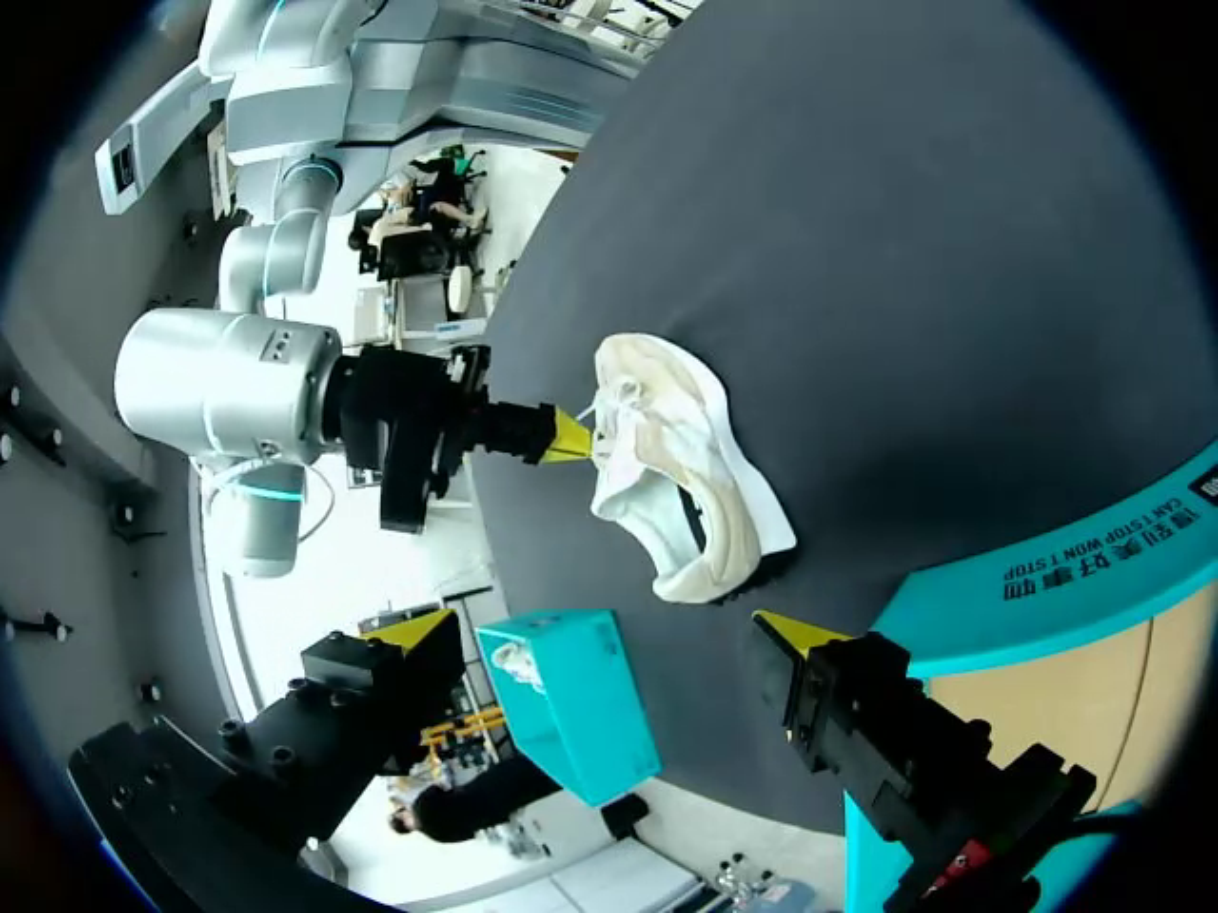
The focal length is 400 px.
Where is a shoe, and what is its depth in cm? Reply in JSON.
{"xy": [649, 495], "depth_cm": 35.6}
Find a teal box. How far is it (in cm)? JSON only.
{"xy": [581, 727], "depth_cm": 48.5}
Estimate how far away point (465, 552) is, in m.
3.166
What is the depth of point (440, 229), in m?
3.069
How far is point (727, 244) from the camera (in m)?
0.324
